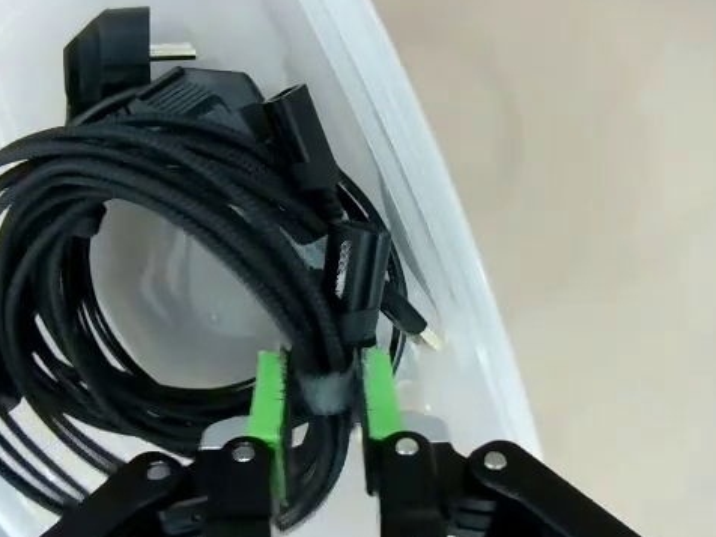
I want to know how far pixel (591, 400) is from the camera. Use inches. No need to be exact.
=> The camera is 11 in from pixel (591, 400).
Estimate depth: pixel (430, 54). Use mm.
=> About 231 mm.
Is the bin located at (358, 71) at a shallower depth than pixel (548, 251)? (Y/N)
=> Y
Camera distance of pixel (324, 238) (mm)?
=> Close to 163 mm.
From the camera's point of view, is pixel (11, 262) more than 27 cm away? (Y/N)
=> N
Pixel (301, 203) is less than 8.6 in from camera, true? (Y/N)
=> Y
